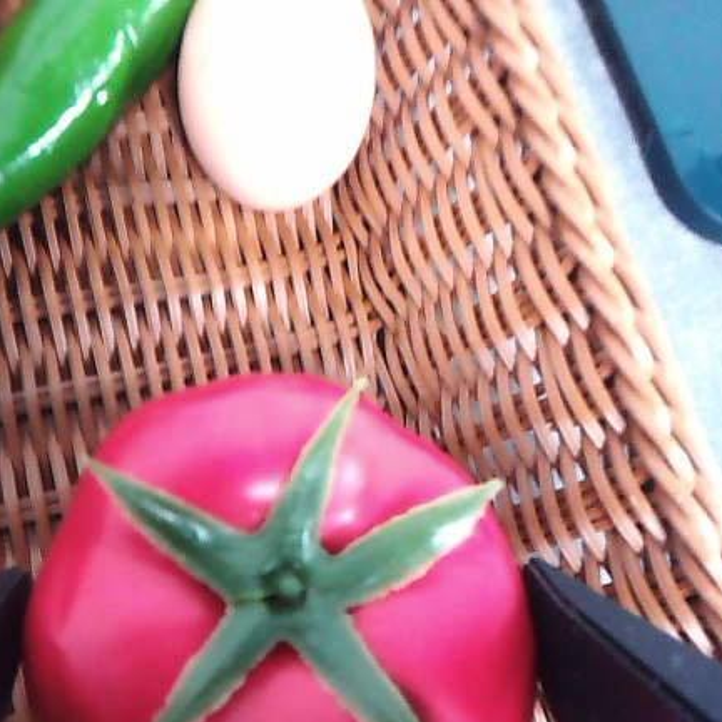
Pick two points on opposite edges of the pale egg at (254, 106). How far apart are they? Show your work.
True size ≈ 4.3 cm
Endpoints: (179, 106), (371, 106)
Size in the image = 371 - 179 = 192 px
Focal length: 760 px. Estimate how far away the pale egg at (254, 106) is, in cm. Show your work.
Distance from the camera = focal length · true size / size in the image = 760 · 4.3 / 192 = 17.0 cm
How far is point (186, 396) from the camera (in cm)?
11.2
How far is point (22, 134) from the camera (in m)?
0.161
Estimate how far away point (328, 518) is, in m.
0.101
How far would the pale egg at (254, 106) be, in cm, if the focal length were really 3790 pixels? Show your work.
Distance from the camera = focal length · true size / size in the image = 3790 · 4.3 / 192 = 84.9 cm
